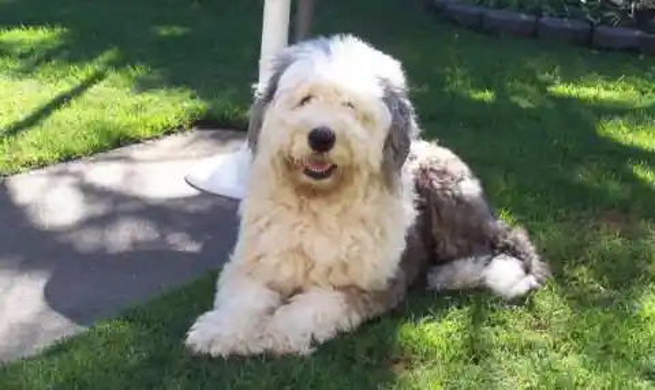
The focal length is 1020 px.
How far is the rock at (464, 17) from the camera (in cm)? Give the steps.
Edges: (443, 11), (482, 18)
Actual span ~ 37.0 cm
Apparent span = sqrt((482 - 443)**2 + (18 - 11)**2) = 40 px
Depth = focal length * actual span / apparent span = 1020 * 37.0 / 40 = 943.5 cm
